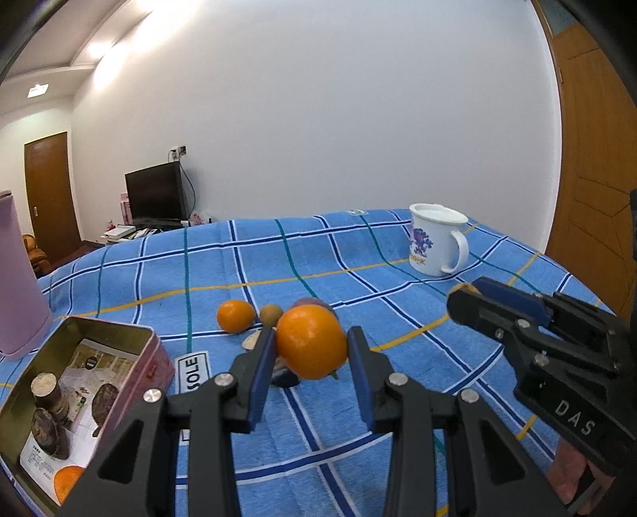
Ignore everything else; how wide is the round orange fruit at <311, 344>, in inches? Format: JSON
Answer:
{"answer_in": 1.3}
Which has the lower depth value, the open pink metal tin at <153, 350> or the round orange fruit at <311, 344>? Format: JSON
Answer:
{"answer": "round orange fruit"}
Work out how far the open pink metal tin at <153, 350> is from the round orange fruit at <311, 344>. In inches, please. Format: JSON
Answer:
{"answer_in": 5.6}
